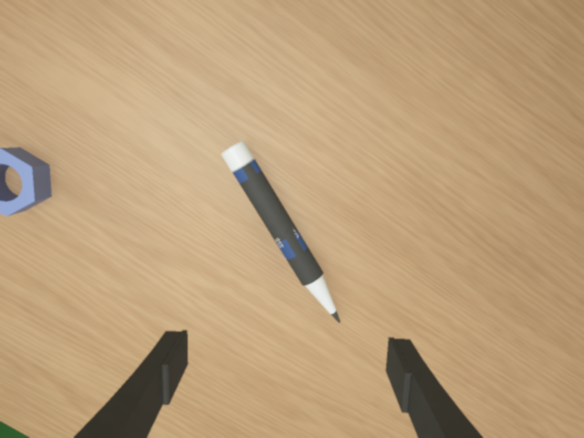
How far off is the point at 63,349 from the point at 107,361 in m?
0.03

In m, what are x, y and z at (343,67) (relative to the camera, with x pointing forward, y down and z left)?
(0.275, -0.101, -0.034)

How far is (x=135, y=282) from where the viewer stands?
0.30 m

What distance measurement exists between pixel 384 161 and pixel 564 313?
180 millimetres

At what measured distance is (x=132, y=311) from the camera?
30.8 cm

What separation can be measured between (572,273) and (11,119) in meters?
0.41

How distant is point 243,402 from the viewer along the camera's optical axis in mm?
324

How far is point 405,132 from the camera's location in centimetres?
28.4

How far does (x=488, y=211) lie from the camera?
0.29 meters

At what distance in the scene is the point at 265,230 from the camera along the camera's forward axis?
297 millimetres

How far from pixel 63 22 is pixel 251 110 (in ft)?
0.43

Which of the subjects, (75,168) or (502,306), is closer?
(75,168)

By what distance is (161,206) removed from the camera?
0.29 metres

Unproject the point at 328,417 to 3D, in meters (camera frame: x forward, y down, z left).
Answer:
(0.327, 0.156, -0.028)

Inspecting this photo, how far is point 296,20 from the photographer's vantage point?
0.882 ft

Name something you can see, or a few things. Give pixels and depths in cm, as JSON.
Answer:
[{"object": "marker", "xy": [278, 223], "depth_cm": 27.7}, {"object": "nut", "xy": [31, 178], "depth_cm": 26.8}]

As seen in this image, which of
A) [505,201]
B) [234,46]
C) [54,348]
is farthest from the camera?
[54,348]

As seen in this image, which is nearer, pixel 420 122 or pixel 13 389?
pixel 420 122
